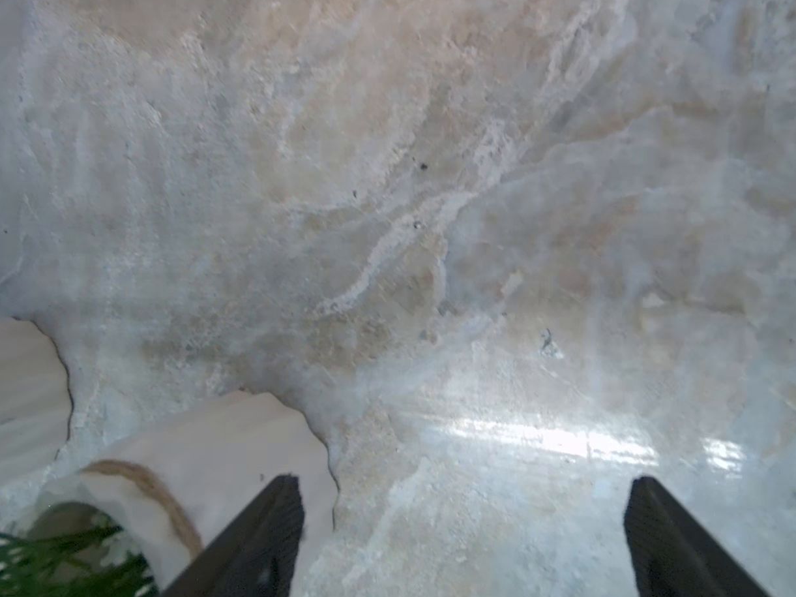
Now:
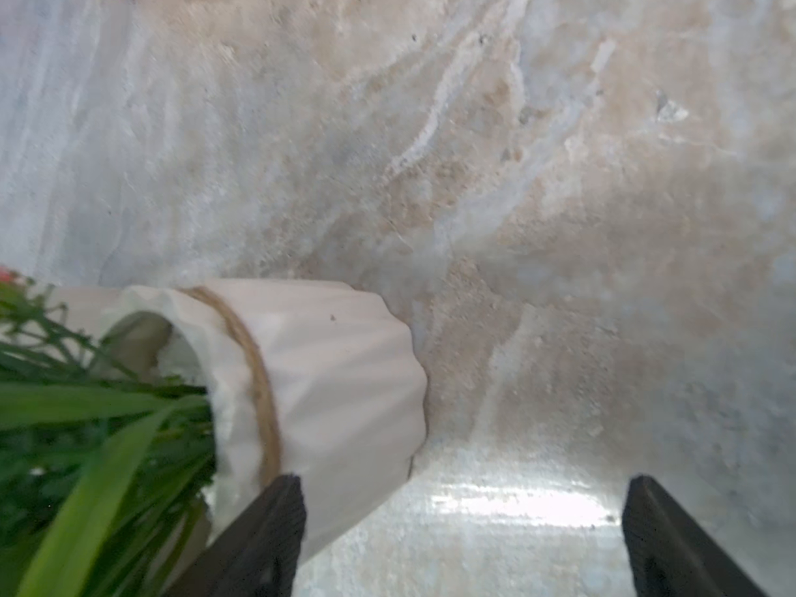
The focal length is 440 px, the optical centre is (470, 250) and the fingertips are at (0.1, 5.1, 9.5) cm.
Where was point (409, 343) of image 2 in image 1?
[324, 460]
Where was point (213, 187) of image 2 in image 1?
[135, 254]
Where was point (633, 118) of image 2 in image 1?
[525, 344]
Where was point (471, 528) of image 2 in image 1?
out of view
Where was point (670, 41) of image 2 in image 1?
[562, 295]
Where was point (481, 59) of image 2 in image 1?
[413, 242]
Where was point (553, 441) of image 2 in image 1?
[430, 558]
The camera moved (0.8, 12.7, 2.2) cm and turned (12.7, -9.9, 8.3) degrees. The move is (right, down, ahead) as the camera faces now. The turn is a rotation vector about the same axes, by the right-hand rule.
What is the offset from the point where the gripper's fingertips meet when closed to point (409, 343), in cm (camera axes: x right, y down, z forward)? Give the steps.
In image 1: (324, 460)
Lens distortion: small
With the camera's turn undone = (324, 460) rotated by (-12.7, 9.9, -8.3) degrees = (432, 601)
Shift in y = 601 - 343 = 258 px
Pixels from centre = 601 - 250 = 351 px
Depth = (focal length · move down - pixels from centre · move ahead) / shift = (440 · 12.7 - 351 · 2.2) / 258 = (5588 - 772.2) / 258 = 4815.8 / 258 = 18.7 cm
Right of the camera ≈ -2.6 cm
Down from the camera ≈ 3.7 cm
From the fingertips = (right, down, depth) - fingertips = (-2.6, 3.7, 18.7) - (0.1, 5.1, 9.5) = (-2.7, -1.4, 9.2) cm
Between the fingers? no
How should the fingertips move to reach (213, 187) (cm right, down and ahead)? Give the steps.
In image 1: (135, 254)
Lens distortion: small
With the camera's turn undone = (135, 254) rotated by (-12.7, 9.9, -8.3) degrees = (243, 388)
Shift in y = 388 - 187 = 201 px
Pixels from centre = 388 - 250 = 138 px
Depth = (focal length · move down - pixels from centre · move ahead) / shift = (440 · 12.7 - 138 · 2.2) / 201 = (5588 - 303.6) / 201 = 5284.4 / 201 = 26.3 cm
Right of the camera ≈ -15.3 cm
Down from the camera ≈ -3.5 cm
From the fingertips = (right, down, depth) - fingertips = (-15.3, -3.5, 26.3) - (0.1, 5.1, 9.5) = (-15.4, -8.6, 16.8) cm
Between the fingers? no
